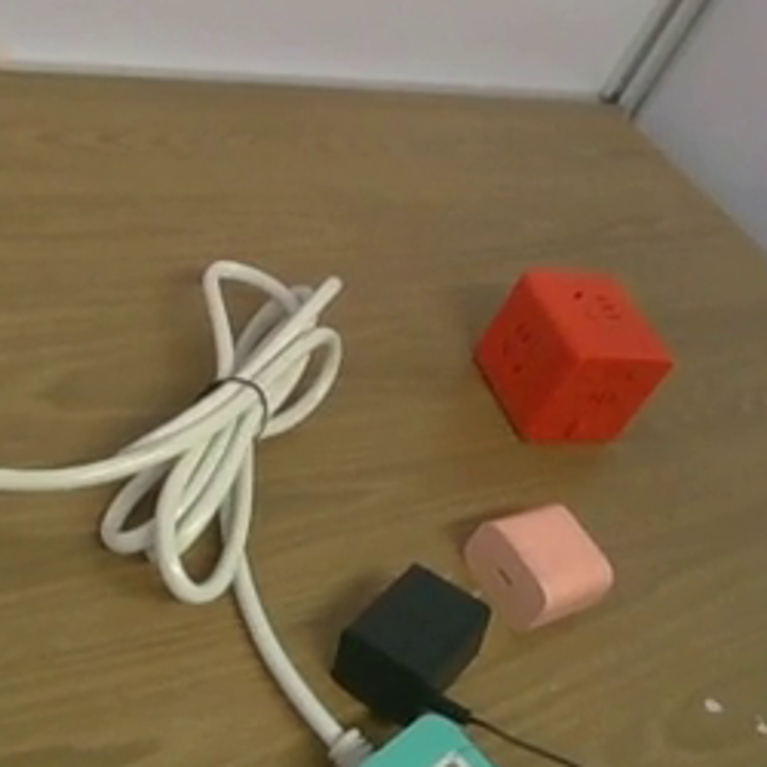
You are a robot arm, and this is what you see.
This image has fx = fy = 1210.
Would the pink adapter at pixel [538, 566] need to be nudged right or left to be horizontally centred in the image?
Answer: left
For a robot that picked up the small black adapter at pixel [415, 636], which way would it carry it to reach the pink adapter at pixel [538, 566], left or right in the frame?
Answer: right
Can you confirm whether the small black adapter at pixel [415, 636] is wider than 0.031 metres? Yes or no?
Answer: yes
